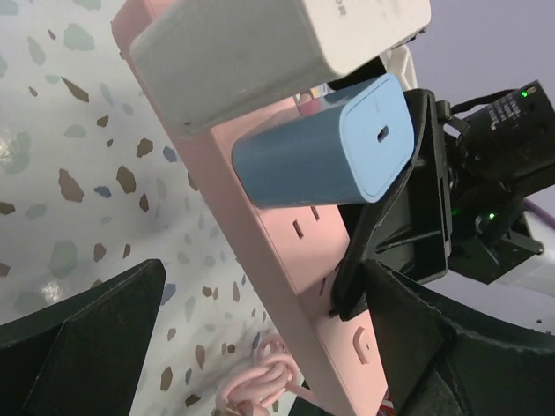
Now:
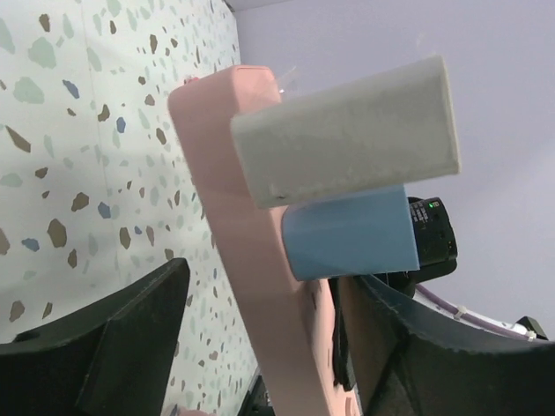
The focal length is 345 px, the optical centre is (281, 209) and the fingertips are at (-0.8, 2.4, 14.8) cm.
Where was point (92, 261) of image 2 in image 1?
[163, 204]
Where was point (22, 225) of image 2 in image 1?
[92, 173]
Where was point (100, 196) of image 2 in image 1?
[164, 141]
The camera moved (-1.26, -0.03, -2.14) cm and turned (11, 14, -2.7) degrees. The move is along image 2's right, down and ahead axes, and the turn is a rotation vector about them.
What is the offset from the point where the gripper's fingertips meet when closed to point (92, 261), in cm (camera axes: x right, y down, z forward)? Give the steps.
Match in image 1: (163, 204)
Lens distortion: small
Without the rotation = (163, 204) rotated by (-11, -14, 2.7) degrees = (54, 266)
Parallax in x = 54 - 92 = -38 px
Pixels from centre = 54 - 281 = -227 px
Depth = (focal length * move right - pixels from centre * move ahead) / parallax = (345 * (-1.26) - (-227) * (-2.14)) / (-38) = (-434.7 - 485.78) / (-38) = -920.48 / (-38) = 24.2 cm
Right of the camera ~ -13.4 cm
Down from the camera ~ 3.7 cm
Offset = (right, down, depth) - fingertips = (-13.4, 3.7, 24.2) - (-0.8, 2.4, 14.8) = (-12.6, 1.3, 9.4) cm
Would closing now pinch that exact spot? no
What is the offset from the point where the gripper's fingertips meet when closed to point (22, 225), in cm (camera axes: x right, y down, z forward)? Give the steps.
Match in image 1: (92, 173)
Lens distortion: small
Without the rotation = (92, 173) rotated by (-11, -14, 2.7) degrees = (-35, 226)
Parallax in x = -35 - 22 = -57 px
Pixels from centre = -35 - 281 = -316 px
Depth = (focal length * move right - pixels from centre * move ahead) / parallax = (345 * (-1.26) - (-316) * (-2.14)) / (-57) = (-434.7 - 676.24) / (-57) = -1110.94 / (-57) = 19.5 cm
Right of the camera ~ -14.9 cm
Down from the camera ~ 0.9 cm
Offset = (right, down, depth) - fingertips = (-14.9, 0.9, 19.5) - (-0.8, 2.4, 14.8) = (-14.1, -1.5, 4.7) cm
Would closing now pinch that exact spot? no
